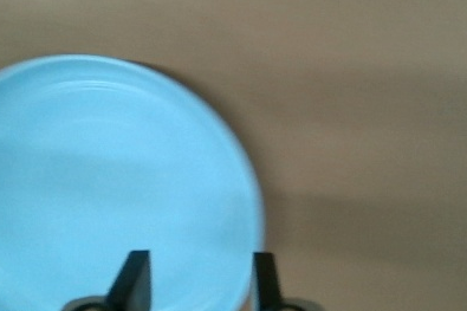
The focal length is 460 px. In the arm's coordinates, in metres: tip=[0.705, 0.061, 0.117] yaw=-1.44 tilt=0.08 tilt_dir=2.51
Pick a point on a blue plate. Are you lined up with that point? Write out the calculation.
Blue plate: at (69, 163)
Where the gripper would land: (223, 182)
Offset right in the picture ≈ -0.093 m
Offset up in the picture ≈ 0.010 m
Picture right, in the arm's axes = (cos(yaw), sin(yaw)) = (cos(-1.44), sin(-1.44)) = (0.130, -0.991)
Picture up, in the arm's axes = (-sin(yaw), cos(yaw)) = (0.991, 0.130)
Move = offset right × picture right + offset up × picture up = -0.093 × (0.130, -0.991) + 0.010 × (0.991, 0.130) = (-0.002, 0.093) m
Goal = tip + move = (0.705, 0.061) + (-0.002, 0.093) = (0.703, 0.154) m
Length of the move = √((-0.002)² + 0.093²) = 0.093 m
Lined up (within 0.02 m)? 0.093 ≥ 0.02, so no
